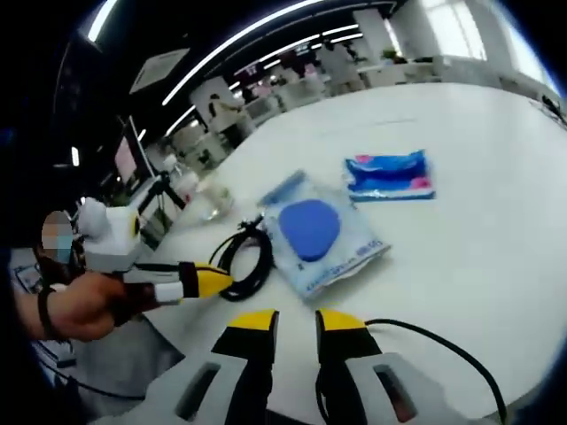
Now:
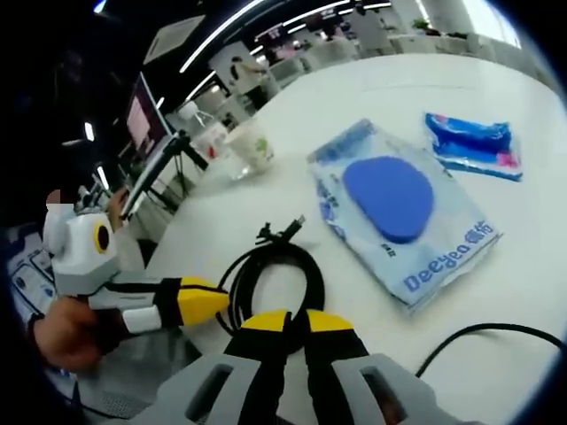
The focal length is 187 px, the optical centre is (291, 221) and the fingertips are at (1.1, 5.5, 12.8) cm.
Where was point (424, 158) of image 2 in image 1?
[339, 197]
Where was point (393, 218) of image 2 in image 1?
[306, 244]
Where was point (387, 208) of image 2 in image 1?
[302, 238]
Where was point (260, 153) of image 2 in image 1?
[224, 200]
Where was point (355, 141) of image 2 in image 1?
[290, 188]
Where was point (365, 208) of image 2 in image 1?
[289, 239]
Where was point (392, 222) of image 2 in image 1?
[304, 247]
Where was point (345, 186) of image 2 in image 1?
[279, 224]
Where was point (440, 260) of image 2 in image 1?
[331, 270]
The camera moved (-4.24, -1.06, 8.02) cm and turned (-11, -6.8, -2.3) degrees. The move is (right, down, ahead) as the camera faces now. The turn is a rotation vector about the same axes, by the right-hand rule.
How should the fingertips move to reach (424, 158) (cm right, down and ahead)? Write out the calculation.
Match in image 1: (339, 197)
Lens distortion: too large to triangulate
Estimated depth ≈ 15.1 cm
Right of the camera ≈ 13.9 cm
Down from the camera ≈ -6.6 cm
From the fingertips = (right, down, depth) - fingertips = (13.9, -6.6, 15.1) - (1.1, 5.5, 12.8) = (12.8, -12.1, 2.3) cm
If I closed now, would that point be between the fingertips? no
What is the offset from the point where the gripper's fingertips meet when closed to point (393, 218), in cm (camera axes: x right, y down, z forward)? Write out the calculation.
Match in image 1: (306, 244)
Lens distortion: too large to triangulate
Estimated depth ≈ 14.0 cm
Right of the camera ≈ 8.5 cm
Down from the camera ≈ -0.2 cm
From the fingertips = (right, down, depth) - fingertips = (8.5, -0.2, 14.0) - (1.1, 5.5, 12.8) = (7.4, -5.7, 1.2) cm
If I closed now, would that point be between the fingertips? no
